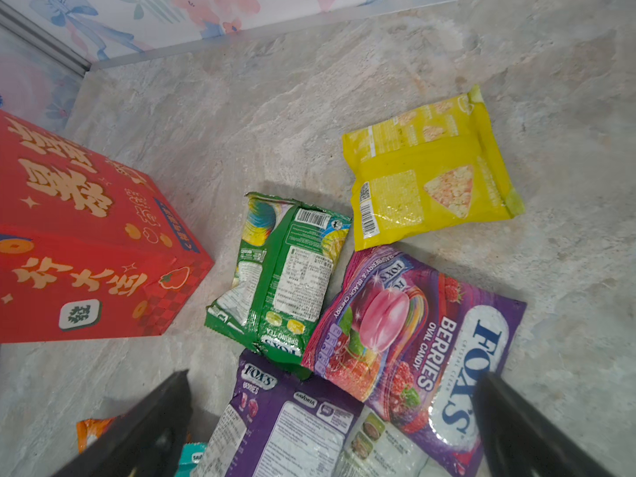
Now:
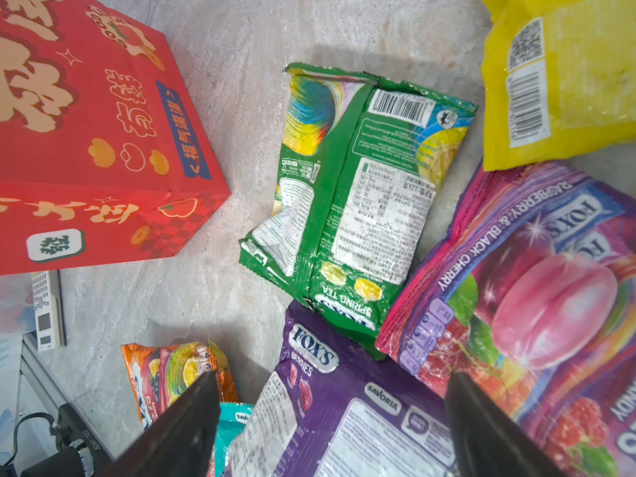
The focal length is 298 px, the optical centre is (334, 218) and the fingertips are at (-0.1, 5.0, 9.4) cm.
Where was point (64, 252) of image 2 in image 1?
[83, 321]
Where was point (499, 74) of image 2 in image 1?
[357, 204]
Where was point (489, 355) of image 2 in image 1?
[359, 349]
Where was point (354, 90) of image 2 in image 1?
[287, 208]
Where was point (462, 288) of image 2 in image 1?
[345, 315]
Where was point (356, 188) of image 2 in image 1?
[287, 263]
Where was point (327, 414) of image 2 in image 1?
[268, 416]
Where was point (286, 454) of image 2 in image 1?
[238, 453]
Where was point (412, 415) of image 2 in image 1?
[323, 406]
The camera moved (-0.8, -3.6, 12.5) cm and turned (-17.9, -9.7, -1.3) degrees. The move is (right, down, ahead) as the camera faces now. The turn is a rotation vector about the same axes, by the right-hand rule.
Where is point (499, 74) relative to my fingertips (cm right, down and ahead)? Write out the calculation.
Same point in image 1: (357, 204)
Lens distortion: small
Without the rotation = (357, 204) rotated by (17.9, 9.7, 1.3) degrees = (414, 105)
Parallax in x = 414 - 499 = -85 px
Pixels from centre = 414 - 334 = 80 px
Depth = (focal length × move right - pixels from centre × move ahead) / parallax = (298 × (-0.8) - 80 × 12.5) / (-85) = (-238.4 - 1000) / (-85) = -1238.4 / (-85) = 14.6 cm
Right of the camera ≈ 8.2 cm
Down from the camera ≈ -6.6 cm
Offset = (right, down, depth) - fingertips = (8.2, -6.6, 14.6) - (-0.1, 5.0, 9.4) = (8.3, -11.6, 5.2) cm
Between the fingers? no
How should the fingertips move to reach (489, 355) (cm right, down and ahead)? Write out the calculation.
Same point in image 1: (359, 349)
Lens distortion: small
Without the rotation = (359, 349) rotated by (17.9, 9.7, 1.3) degrees = (405, 251)
Parallax in y = 251 - 355 = -104 px
Pixels from centre = 251 - 218 = 33 px
Depth = (focal length × move down - pixels from centre × move ahead) / parallax = (298 × (-3.6) - 33 × 12.5) / (-104) = (-1072.8 - 412.5) / (-104) = -1485.3 / (-104) = 14.3 cm
Right of the camera ≈ 7.5 cm
Down from the camera ≈ 6.1 cm
Offset = (right, down, depth) - fingertips = (7.5, 6.1, 14.3) - (-0.1, 5.0, 9.4) = (7.6, 1.1, 4.9) cm
Between the fingers? no
